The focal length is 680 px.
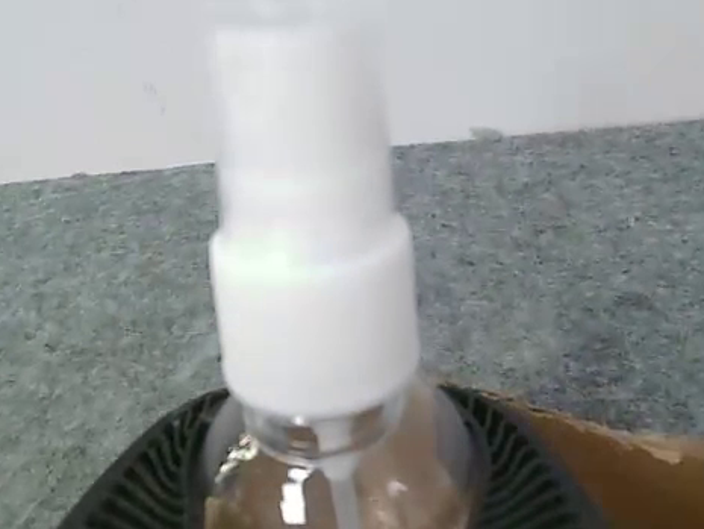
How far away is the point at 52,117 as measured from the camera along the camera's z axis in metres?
0.301

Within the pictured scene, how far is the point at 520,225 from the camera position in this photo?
280 millimetres

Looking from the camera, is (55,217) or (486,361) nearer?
(486,361)

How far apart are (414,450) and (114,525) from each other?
42mm

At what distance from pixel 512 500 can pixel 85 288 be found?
9.85 inches

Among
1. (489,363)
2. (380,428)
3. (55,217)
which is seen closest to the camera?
(380,428)

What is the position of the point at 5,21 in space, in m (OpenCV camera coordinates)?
(-0.132, -0.093, 0.267)

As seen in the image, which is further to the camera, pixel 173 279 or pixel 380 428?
pixel 173 279

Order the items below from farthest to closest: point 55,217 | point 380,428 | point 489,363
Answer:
point 55,217 → point 489,363 → point 380,428

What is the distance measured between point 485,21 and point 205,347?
0.532 ft

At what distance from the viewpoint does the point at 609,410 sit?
219 mm

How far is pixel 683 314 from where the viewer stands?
0.791 ft

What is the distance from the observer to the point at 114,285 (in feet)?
0.982

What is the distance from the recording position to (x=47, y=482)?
23.1cm

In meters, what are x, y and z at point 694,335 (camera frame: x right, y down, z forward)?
(0.119, 0.025, 0.234)

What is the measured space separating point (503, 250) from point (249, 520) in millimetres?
194

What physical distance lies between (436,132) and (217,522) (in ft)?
0.723

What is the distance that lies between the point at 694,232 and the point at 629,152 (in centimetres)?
4.6

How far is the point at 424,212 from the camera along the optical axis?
29.2 cm

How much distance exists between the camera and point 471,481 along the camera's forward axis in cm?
10.1

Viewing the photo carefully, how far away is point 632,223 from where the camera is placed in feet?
0.890

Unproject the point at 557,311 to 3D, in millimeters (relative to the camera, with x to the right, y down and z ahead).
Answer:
(76, 17, 249)
